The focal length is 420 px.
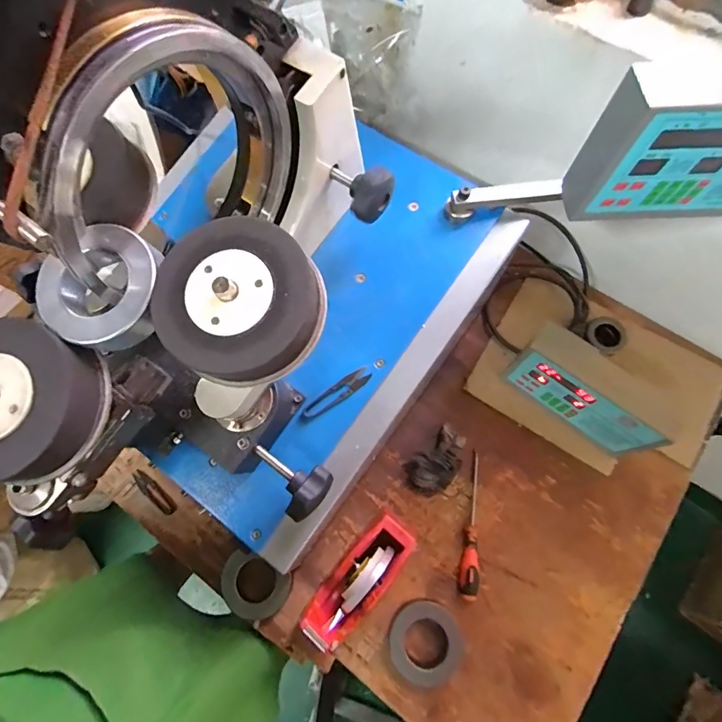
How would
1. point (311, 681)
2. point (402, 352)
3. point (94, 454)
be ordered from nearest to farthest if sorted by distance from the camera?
1. point (94, 454)
2. point (402, 352)
3. point (311, 681)

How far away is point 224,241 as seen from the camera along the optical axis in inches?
13.52

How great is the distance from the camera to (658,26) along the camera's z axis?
49.9 cm

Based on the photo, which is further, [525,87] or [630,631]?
[630,631]

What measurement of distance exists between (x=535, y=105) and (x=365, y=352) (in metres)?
0.45

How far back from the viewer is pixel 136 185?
0.41 meters

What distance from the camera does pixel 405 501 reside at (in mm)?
693

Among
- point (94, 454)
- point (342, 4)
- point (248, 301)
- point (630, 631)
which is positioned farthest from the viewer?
point (630, 631)

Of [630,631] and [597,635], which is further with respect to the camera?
[630,631]

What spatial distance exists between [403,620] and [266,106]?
0.69 m

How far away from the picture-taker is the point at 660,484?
679 mm

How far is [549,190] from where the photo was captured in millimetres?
532

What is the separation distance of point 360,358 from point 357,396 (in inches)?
1.95

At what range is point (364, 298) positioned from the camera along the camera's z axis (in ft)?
1.84

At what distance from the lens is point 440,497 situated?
2.295ft

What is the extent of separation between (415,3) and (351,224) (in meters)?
0.34

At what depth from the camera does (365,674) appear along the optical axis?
620 millimetres

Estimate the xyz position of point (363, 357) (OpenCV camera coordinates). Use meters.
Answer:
(0.003, -0.004, 0.542)

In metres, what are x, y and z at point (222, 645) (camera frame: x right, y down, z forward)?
(-0.207, 0.426, 0.626)

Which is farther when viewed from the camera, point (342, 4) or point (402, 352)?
point (342, 4)

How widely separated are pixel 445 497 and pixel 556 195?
1.588 feet

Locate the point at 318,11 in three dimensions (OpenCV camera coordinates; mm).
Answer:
(-68, -561, 671)

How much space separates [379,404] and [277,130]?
1.076ft
